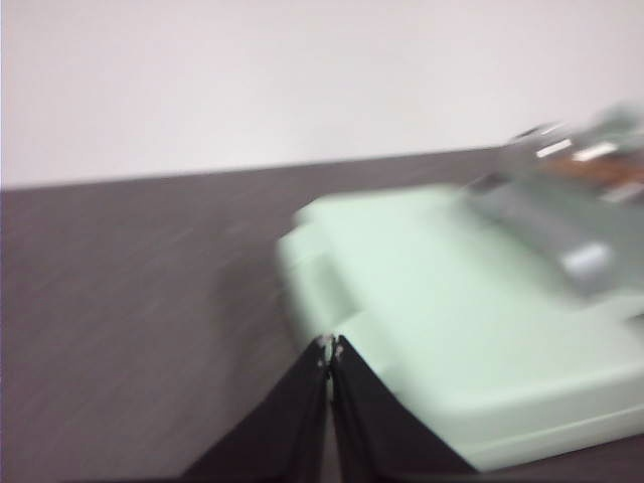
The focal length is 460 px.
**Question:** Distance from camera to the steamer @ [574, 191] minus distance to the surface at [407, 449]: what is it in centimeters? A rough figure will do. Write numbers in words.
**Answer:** Twenty-eight centimetres

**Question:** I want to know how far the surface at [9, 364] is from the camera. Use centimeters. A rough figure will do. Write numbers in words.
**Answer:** Thirty-five centimetres

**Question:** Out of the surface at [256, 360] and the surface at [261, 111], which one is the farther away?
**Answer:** The surface at [261, 111]

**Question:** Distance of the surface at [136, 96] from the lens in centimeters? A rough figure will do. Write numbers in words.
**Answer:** Sixty-three centimetres

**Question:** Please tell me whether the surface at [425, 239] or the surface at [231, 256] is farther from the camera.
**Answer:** The surface at [231, 256]

